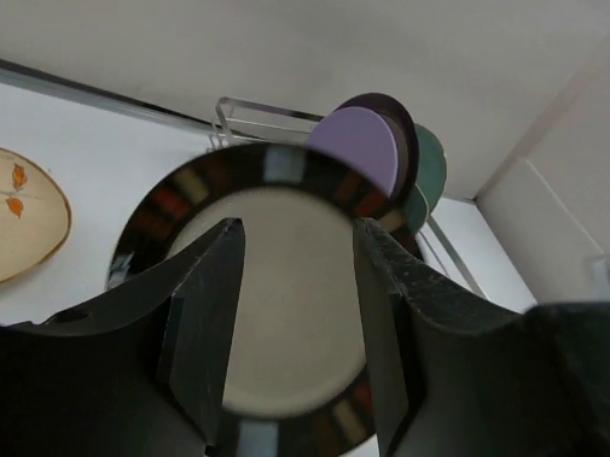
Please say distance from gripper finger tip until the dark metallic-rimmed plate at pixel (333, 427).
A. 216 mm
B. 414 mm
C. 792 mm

A

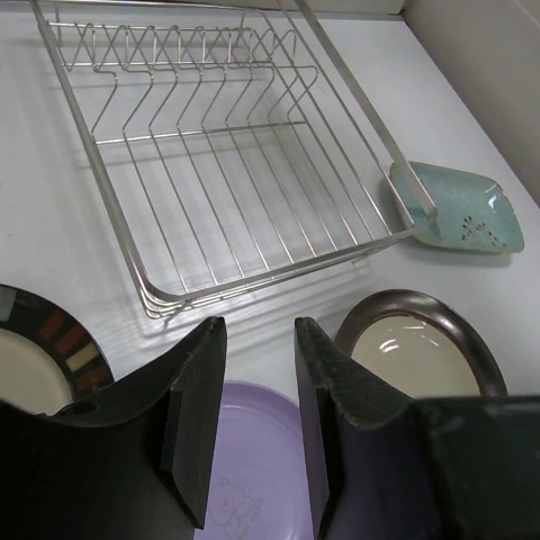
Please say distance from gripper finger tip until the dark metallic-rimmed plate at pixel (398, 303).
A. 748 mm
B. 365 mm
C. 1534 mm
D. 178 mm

B

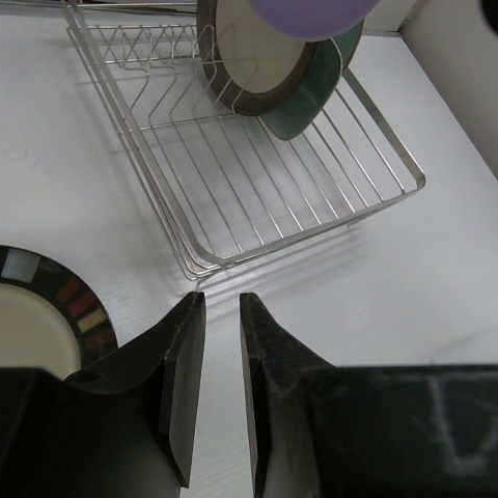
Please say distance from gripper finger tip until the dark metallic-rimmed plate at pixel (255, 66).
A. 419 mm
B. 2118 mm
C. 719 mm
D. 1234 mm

A

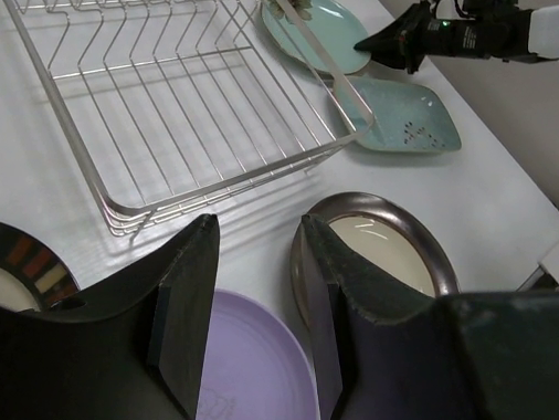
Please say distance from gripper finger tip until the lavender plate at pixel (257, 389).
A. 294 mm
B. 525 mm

A

